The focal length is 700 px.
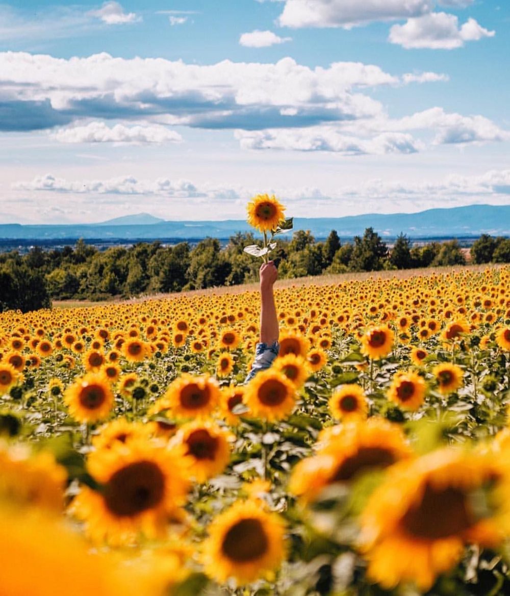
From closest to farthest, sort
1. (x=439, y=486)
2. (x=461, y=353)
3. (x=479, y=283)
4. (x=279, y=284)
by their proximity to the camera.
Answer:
(x=439, y=486) → (x=461, y=353) → (x=479, y=283) → (x=279, y=284)

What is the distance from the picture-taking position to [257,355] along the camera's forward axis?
272 inches

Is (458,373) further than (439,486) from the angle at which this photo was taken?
Yes

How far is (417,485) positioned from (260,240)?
5141 millimetres

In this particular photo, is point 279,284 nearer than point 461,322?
No

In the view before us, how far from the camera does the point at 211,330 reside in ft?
41.5

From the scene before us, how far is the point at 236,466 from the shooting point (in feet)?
11.0

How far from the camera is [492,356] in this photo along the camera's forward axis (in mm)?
7871

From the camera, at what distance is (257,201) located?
7.30 m

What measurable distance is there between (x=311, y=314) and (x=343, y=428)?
11.0 m

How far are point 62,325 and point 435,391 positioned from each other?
50.8 ft

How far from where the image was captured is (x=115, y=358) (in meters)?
9.41

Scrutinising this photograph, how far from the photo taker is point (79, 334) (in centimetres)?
1448

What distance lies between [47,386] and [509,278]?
13.2 metres

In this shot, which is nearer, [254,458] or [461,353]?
[254,458]

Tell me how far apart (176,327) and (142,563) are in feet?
36.7

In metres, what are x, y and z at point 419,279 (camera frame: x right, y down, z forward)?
(5.82, -0.65, 24.80)

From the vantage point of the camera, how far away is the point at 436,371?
5.51 meters

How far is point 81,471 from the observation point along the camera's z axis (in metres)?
1.98

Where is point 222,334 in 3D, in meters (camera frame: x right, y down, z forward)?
(-0.45, 0.49, 9.52)

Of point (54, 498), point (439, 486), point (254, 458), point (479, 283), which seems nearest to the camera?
point (439, 486)

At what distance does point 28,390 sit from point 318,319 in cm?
603

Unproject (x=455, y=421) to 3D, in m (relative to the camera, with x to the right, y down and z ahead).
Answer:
(1.22, 0.75, 4.28)
